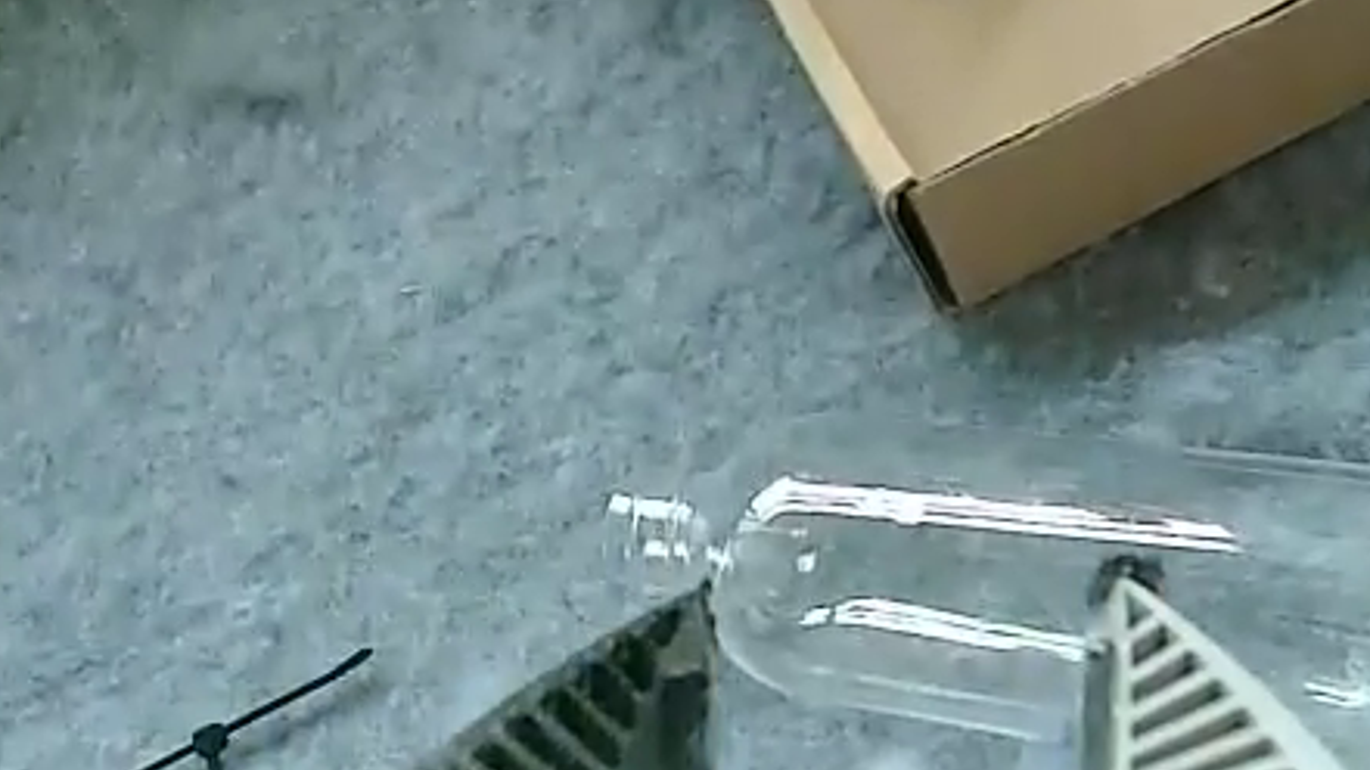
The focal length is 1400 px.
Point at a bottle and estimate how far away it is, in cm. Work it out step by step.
Position in the image: (896, 569)
Opposite edges: (992, 730), (1033, 435)
Span in the image = sqrt((1033 - 992)^2 + (730 - 435)^2) = 298 px
Actual span ≈ 4.6 cm
Distance from the camera = focal length * actual span / span in the image = 1400 * 4.6 / 298 = 21.6 cm
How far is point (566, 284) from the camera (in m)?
0.26
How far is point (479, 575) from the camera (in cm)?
24.5
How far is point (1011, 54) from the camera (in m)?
0.24
